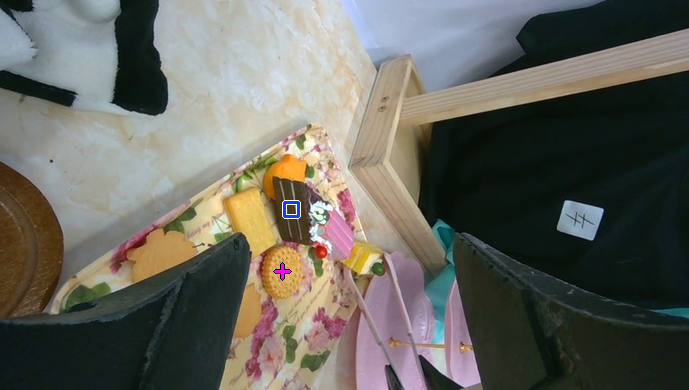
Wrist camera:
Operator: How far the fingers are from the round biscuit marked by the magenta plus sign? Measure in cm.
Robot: 18.5 cm.
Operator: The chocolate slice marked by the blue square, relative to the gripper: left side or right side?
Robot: Left.
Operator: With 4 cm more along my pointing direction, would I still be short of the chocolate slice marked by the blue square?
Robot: Yep.
